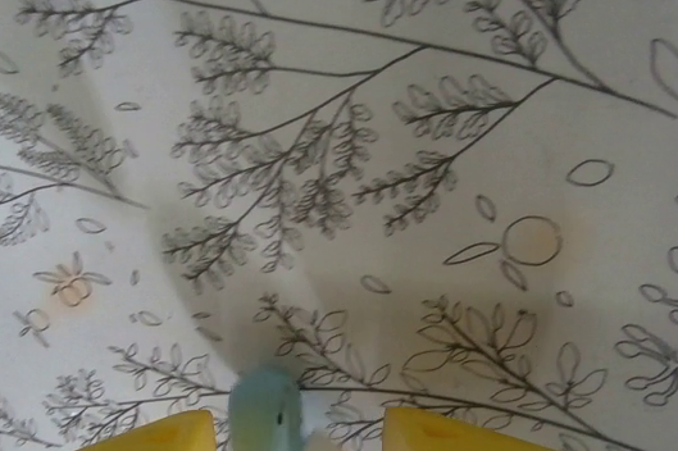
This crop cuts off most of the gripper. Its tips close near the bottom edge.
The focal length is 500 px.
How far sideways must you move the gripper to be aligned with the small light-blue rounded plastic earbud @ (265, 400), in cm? Roughly 0.7 cm left for the small light-blue rounded plastic earbud @ (265, 400).
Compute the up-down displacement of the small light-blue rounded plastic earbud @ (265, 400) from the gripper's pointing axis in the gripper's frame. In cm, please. 0.1 cm up in the wrist view.
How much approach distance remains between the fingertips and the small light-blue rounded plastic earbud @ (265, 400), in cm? 0.8 cm more.
